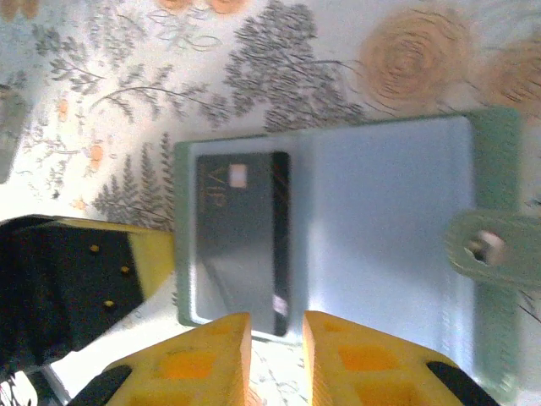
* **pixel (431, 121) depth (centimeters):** 12.8
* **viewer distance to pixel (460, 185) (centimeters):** 12.3
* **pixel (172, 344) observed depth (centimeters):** 7.2
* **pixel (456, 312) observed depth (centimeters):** 12.3
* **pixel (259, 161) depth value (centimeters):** 15.6
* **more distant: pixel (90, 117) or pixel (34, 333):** pixel (90, 117)
